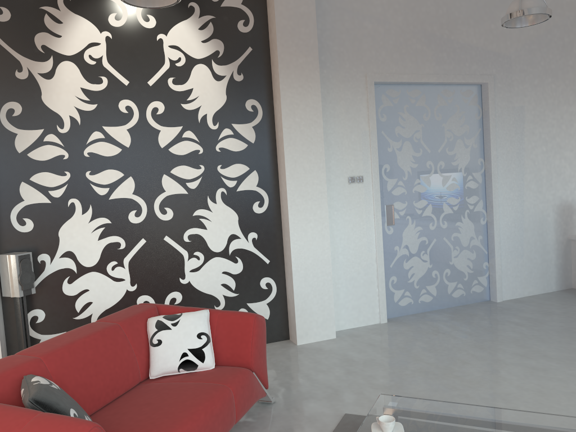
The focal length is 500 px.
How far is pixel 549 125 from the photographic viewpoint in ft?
19.3

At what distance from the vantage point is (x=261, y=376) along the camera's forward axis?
3.24m

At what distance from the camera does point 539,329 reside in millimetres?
4638

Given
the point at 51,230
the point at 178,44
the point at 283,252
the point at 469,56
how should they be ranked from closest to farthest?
the point at 51,230
the point at 178,44
the point at 283,252
the point at 469,56

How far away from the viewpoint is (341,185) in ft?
16.3

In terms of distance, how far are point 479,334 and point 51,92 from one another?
4275 mm

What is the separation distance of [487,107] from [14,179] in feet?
15.6

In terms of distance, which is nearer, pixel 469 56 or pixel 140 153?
pixel 140 153

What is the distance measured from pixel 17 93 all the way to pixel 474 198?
4642 mm

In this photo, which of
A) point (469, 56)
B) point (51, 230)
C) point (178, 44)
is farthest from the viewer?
point (469, 56)

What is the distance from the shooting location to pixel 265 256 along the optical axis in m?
4.71

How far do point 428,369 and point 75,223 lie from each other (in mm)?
3077

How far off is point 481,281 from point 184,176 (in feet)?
11.7

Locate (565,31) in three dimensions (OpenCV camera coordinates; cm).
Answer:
(328, -219, 590)

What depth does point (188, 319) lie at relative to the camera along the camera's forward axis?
10.5 feet

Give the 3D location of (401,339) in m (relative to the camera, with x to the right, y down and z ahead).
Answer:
(1.05, 1.14, 4.61)

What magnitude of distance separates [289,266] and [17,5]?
3.11m

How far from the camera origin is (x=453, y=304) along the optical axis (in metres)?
5.60

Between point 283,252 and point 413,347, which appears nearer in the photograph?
point 413,347

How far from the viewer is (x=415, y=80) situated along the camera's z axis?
5.19 metres

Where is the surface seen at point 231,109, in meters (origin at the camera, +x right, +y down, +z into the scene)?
(-0.52, -0.97, 4.55)

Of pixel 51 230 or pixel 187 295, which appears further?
pixel 187 295

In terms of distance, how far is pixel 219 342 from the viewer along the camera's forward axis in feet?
10.5
